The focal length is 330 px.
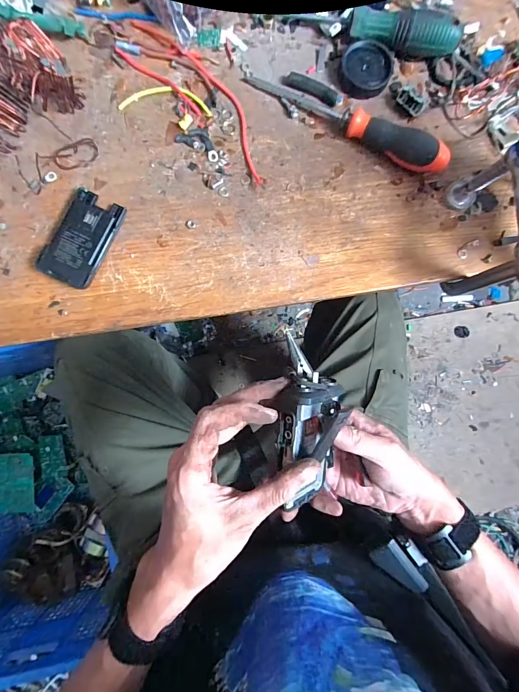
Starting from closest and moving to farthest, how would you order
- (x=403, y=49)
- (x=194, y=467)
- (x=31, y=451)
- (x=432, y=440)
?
(x=194, y=467) < (x=403, y=49) < (x=31, y=451) < (x=432, y=440)

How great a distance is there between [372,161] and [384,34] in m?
0.12

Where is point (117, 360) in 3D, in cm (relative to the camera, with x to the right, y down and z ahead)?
(-20.4, 2.1, 47.9)

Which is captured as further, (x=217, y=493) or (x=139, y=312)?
(x=139, y=312)

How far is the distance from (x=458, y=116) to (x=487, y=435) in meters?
0.99

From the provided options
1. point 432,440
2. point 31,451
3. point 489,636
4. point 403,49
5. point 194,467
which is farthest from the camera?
point 432,440

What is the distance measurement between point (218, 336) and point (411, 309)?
63.1cm

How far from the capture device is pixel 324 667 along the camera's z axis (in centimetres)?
22.8

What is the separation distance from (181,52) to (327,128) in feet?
0.54

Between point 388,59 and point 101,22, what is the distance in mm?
298

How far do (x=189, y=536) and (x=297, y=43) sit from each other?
473mm

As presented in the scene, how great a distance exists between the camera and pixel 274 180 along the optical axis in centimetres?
34.0

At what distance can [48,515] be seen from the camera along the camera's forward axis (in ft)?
2.92

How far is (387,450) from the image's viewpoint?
0.28 m

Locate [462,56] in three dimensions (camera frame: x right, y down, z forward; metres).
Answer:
(0.210, -0.300, 0.345)

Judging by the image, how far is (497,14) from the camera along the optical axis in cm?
36.1

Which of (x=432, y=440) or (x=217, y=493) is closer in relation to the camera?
(x=217, y=493)

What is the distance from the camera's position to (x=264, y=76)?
34.7 cm

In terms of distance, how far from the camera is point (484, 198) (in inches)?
13.43

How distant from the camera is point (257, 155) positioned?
0.34 metres

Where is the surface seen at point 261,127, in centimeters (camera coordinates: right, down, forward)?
(0.2, -22.6, 34.5)

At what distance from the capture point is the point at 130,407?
46.5cm

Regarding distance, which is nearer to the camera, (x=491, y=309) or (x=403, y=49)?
(x=403, y=49)
